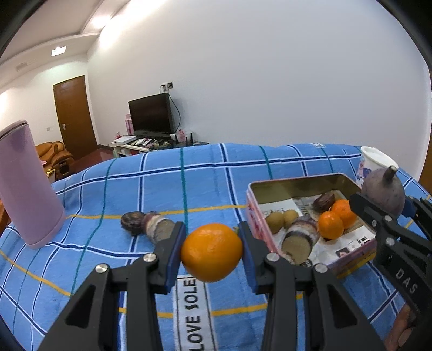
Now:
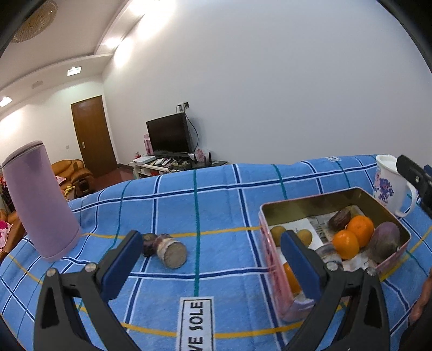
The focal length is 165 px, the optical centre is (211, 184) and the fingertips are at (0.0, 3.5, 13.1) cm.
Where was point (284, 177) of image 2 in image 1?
[270, 158]
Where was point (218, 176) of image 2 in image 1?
[206, 154]
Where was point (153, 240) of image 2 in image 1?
[141, 217]
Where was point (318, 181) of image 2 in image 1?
[303, 164]
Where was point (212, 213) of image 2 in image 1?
[199, 191]
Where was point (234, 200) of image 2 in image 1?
[221, 178]
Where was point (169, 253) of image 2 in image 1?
[159, 230]
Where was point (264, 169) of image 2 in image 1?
[251, 150]
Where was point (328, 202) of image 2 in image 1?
[313, 185]
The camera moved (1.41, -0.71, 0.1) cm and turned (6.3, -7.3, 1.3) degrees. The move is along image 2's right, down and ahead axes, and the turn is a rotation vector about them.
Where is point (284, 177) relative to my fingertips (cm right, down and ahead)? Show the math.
In image 1: (270, 158)
Lens distortion: too large to triangulate
Depth ≈ 28.4 cm
Right of the camera ≈ 13.5 cm
Down from the camera ≈ -1.4 cm
Offset = (right, down, depth) − fingertips = (13.5, -1.4, 28.4) − (0.0, 3.5, 13.1) = (13.5, -4.9, 15.3) cm
Between the fingers? no
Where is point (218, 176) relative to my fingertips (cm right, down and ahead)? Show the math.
In image 1: (206, 154)
Lens distortion: small
Without the rotation = (206, 154) rotated by (-6.3, 7.3, -1.3) degrees = (227, 172)
Disparity in x = 227 − 218 = 9 px, too small to triangulate
Depth ≈ 30.8 cm
Right of the camera = (x − centre x) × depth / focal length = (218 − 211) × 30.8 / 165 = 1.3 cm
Down from the camera = (y − centre y) × depth / focal length = (176 − 184) × 30.8 / 165 = -1.5 cm
Offset = (right, down, depth) − fingertips = (1.3, -1.5, 30.8) − (0.0, 3.5, 13.1) = (1.3, -5.0, 17.7) cm
Between the fingers? no
